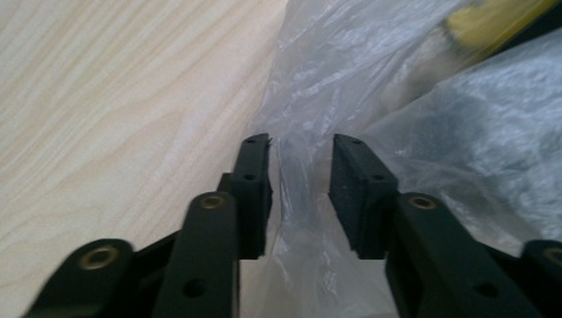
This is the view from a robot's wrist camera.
**What's the depth of the surface at x=400, y=94 in this frame?**
roughly 4.5 in

**Estimate depth: the surface at x=145, y=86.**
roughly 5.5 in

**Compute the depth difference, the surface at x=74, y=225 minus the surface at x=337, y=155.**
roughly 1.2 in

**Find the distance between the surface at x=227, y=54 and the camera.**
roughly 5.4 in

**Where along the depth axis is the surface at x=73, y=206, counting from the camera?**
roughly 5.2 in

**From the camera, how far is the surface at x=407, y=47?**
roughly 4.6 in

